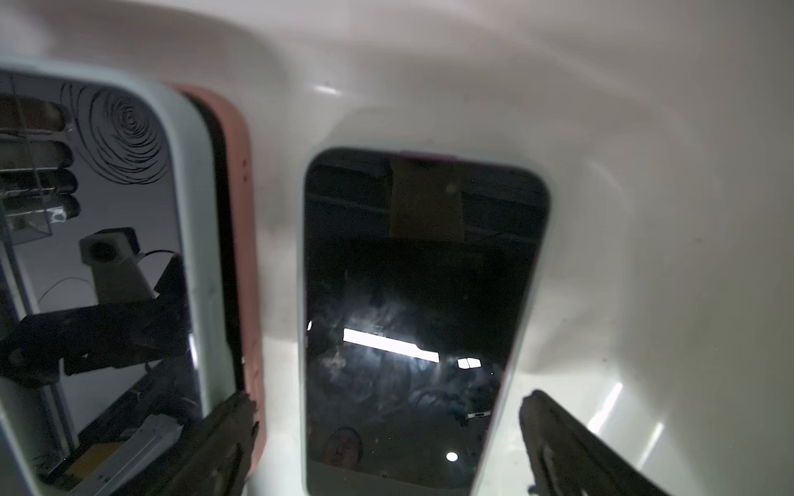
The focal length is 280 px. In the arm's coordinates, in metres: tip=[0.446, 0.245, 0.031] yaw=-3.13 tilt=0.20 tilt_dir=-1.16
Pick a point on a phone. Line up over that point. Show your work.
Phone: pixel (421, 301)
Going straight down, the gripper lands at: (394, 377)
Offset right in the picture ≈ 0.009 m
Offset up in the picture ≈ 0.032 m
Picture right, in the arm's axes = (cos(yaw), sin(yaw)) = (cos(-3.13), sin(-3.13)) = (-1.000, -0.012)
Picture up, in the arm's axes = (-sin(yaw), cos(yaw)) = (0.012, -1.000)
Move = offset right × picture right + offset up × picture up = 0.009 × (-1.000, -0.012) + 0.032 × (0.012, -1.000) = (-0.009, -0.032) m
New position = tip + move = (0.446, 0.245) + (-0.009, -0.032) = (0.437, 0.213) m
Distance to move = √((-0.009)² + (-0.032)²) = 0.033 m
Already lined up (within 0.02 m)? 0.033 ≥ 0.02, so no
